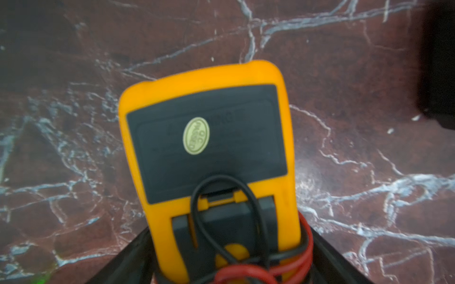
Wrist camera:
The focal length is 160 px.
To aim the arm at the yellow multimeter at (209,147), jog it 0.7 centimeters left and 5.9 centimeters up.
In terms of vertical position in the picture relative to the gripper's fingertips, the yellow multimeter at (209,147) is further up.
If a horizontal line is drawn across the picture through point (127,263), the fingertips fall above it.
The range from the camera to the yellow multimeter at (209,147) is 6.0 centimeters.
